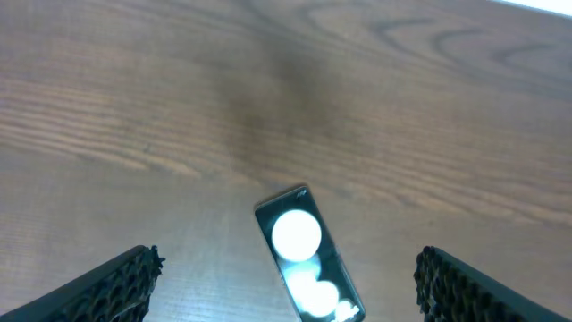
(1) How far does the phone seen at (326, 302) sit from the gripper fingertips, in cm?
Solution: 26.0
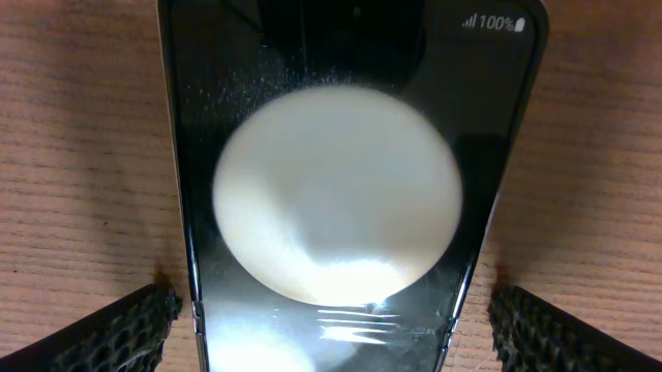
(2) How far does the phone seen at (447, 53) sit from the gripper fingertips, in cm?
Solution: 7.1
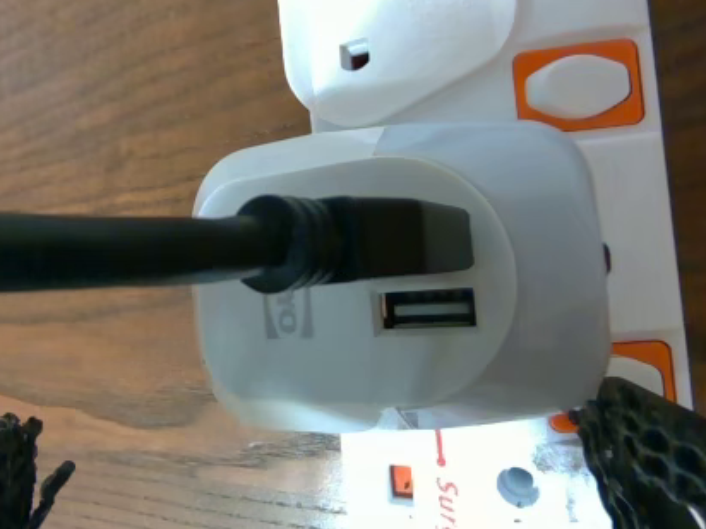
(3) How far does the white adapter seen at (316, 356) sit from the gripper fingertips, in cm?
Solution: 2.0
